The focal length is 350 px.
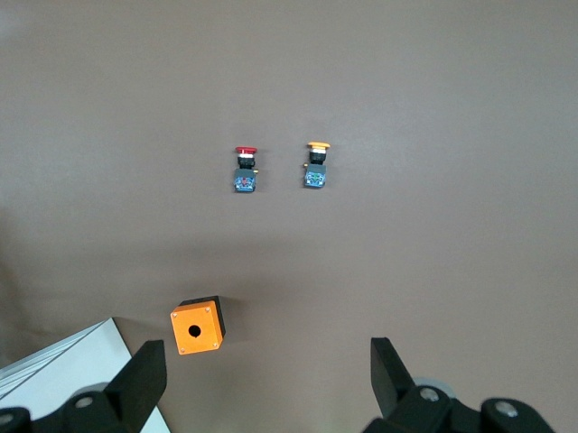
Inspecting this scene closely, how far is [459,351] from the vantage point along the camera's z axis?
2.176ft

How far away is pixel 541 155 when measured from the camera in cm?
62.5

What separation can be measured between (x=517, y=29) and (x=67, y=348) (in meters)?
0.91

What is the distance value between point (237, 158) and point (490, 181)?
463 millimetres

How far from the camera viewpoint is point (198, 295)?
66.0 cm

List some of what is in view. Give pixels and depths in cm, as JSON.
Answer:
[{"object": "orange box", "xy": [197, 326], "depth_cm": 60.1}]

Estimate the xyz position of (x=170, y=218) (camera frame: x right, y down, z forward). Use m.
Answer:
(-0.224, 0.001, 0.647)

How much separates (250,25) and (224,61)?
0.254 ft

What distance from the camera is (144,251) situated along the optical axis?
65.4cm

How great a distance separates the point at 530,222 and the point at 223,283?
0.58m

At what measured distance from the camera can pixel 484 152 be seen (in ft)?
2.06

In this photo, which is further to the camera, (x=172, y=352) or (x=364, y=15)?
(x=172, y=352)

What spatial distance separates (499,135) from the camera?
62.3 cm

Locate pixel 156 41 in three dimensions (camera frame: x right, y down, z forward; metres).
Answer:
(-0.239, -0.315, 0.616)

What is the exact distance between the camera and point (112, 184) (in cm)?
64.3

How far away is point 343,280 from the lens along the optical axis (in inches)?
25.73
